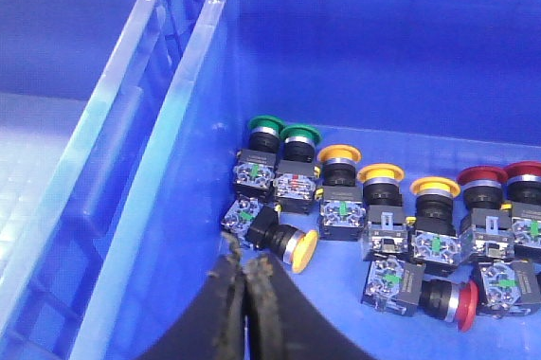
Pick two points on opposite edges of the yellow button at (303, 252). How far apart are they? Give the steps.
True size ~ 3.7 cm
Edge pixels: (293, 270), (316, 230)
Apparent size = sqrt((316 - 293)**2 + (270 - 230)**2) = 46 px
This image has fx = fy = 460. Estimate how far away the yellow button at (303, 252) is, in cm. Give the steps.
Distance from the camera = focal length * true size / apparent size = 460 * 3.7 / 46 = 37.0 cm
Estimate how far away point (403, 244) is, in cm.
36.2
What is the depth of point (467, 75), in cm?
38.0
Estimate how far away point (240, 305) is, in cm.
10.3
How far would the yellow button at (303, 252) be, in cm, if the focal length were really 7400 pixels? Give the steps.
Distance from the camera = focal length * true size / apparent size = 7400 * 3.7 / 46 = 595.2 cm
